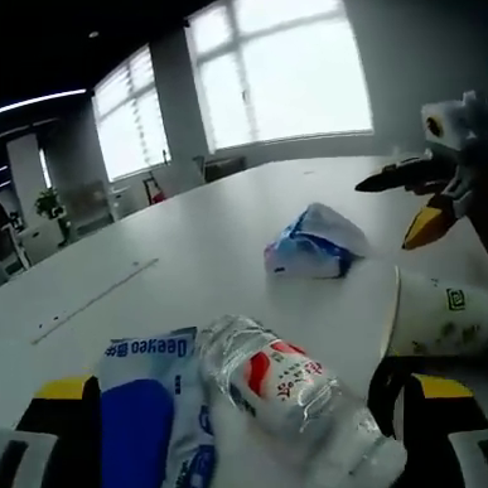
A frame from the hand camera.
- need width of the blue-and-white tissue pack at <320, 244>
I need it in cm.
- About 9.8 centimeters, judging by the image.
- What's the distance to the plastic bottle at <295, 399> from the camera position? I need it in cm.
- It's about 12.5 centimeters away.
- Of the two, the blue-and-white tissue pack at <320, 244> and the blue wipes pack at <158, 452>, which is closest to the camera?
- The blue wipes pack, I think.
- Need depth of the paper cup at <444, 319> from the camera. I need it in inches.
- It's 5.7 inches away.
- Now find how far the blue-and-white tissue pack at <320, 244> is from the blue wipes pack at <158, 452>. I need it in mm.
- Best guess: 291 millimeters.
